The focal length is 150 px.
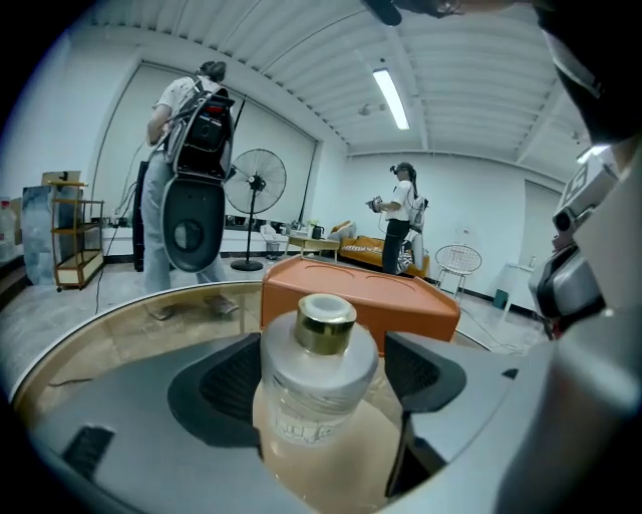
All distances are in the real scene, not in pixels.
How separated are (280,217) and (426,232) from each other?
2.994m

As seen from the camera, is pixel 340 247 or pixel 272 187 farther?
pixel 340 247

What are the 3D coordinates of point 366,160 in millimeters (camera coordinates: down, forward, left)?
(-2511, 3342, -1098)

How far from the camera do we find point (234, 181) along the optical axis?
1531 millimetres

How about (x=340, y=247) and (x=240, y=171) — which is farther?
(x=340, y=247)

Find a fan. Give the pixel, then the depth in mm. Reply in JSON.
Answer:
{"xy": [256, 181], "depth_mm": 1603}

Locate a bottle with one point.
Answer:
(319,387)

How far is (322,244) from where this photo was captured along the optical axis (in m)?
2.264

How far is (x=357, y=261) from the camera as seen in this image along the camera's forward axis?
3.219 m

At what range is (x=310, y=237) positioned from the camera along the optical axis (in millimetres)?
2311

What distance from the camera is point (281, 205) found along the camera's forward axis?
283.1 cm

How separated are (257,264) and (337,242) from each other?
1327mm

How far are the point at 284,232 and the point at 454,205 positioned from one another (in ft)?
11.283

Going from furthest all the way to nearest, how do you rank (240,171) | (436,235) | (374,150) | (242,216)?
1. (374,150)
2. (436,235)
3. (242,216)
4. (240,171)

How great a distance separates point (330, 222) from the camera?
144.17 inches

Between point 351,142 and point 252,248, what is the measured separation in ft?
11.282

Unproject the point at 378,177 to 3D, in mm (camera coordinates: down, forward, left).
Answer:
(-1961, 3222, -1320)

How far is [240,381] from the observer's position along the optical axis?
0.061 m

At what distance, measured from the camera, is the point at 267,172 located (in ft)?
5.304
